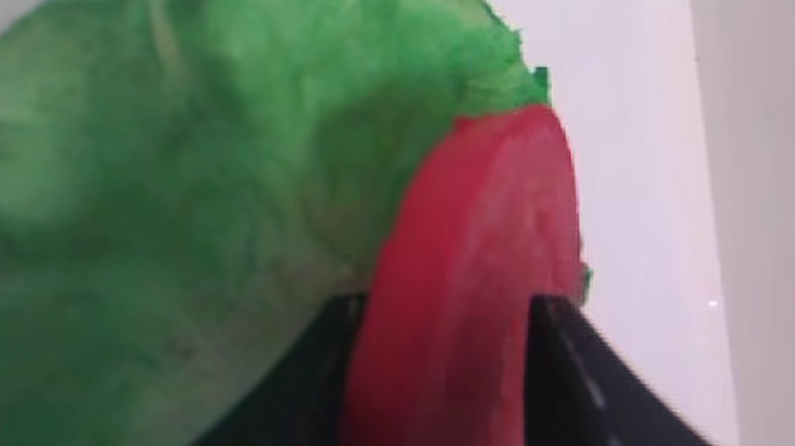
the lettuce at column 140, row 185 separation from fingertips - 0.05 meters
